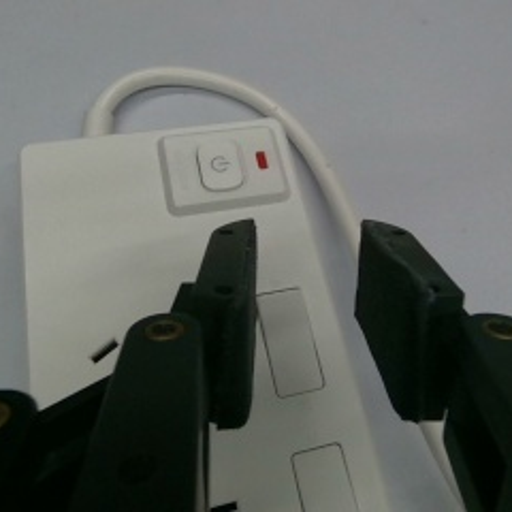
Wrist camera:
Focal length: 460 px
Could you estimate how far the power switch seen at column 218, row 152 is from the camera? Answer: About 14.8 centimeters
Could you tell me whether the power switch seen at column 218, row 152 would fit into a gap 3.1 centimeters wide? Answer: Yes
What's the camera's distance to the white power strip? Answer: About 14.1 centimeters
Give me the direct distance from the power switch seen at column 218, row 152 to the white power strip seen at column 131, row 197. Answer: About 3.1 centimeters
